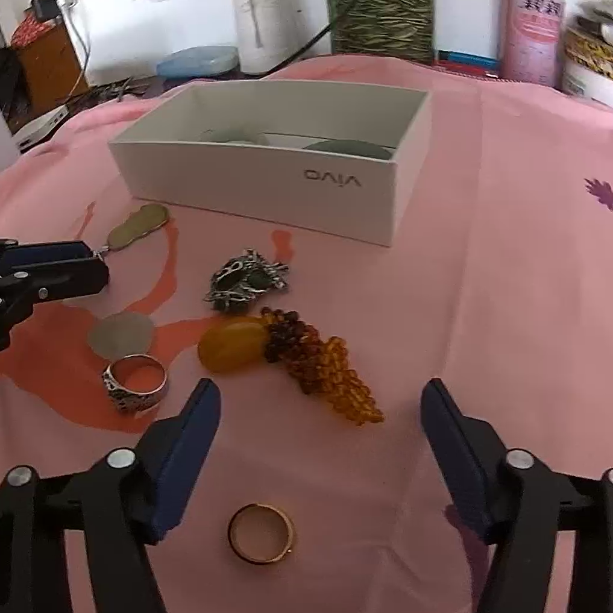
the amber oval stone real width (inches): 0.7
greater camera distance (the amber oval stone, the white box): white box
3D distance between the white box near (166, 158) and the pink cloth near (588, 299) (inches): 9.1
